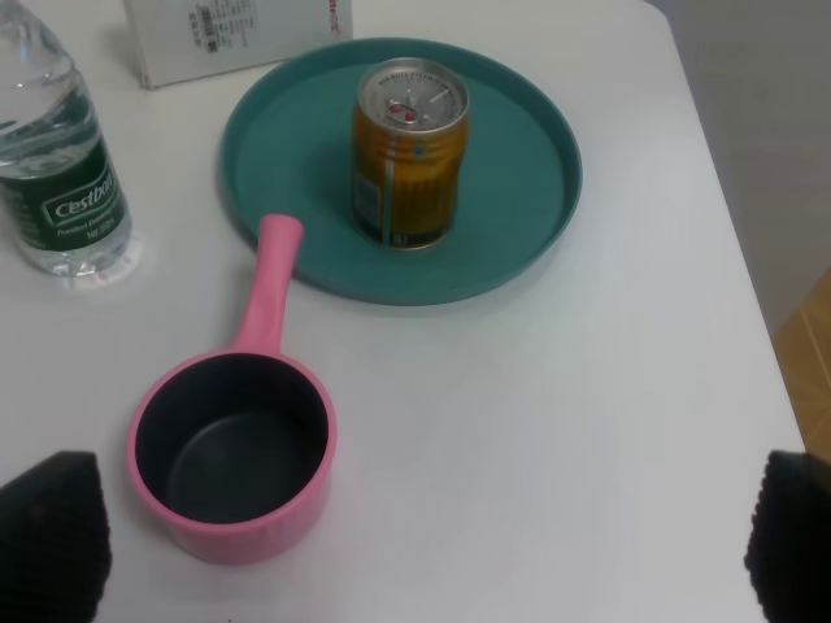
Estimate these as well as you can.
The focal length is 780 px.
Counting only the direction the gripper points, the can is ahead of the jaw tips by thirty-one centimetres.
Horizontally, the plate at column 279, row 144 is offset from the gripper to the left.
The approach depth from the fingertips to the pan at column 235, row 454 is about twenty-three centimetres.
In the photo, the pan is found to the left of the gripper.
The plate lies ahead of the gripper tips, along the gripper axis, by forty-two centimetres.
